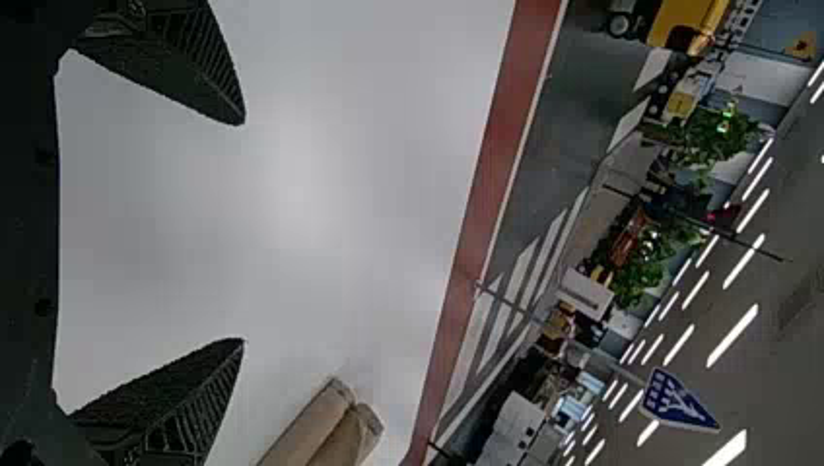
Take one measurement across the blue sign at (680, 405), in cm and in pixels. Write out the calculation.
Physical span ≈ 56.3 cm
Opposite edges: (646, 389), (719, 425)
Span in pixels = √((719 - 646)² + (425 - 389)²) = 81 px
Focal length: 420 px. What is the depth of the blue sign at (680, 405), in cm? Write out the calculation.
Depth = focal length · physical span / span in pixels = 420 · 56.3 / 81 = 291.9 cm
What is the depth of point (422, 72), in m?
0.38
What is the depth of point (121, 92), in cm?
19.5
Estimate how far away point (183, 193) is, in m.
0.24
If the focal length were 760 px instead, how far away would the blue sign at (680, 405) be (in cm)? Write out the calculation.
Depth = focal length · physical span / span in pixels = 760 · 56.3 / 81 = 528.2 cm
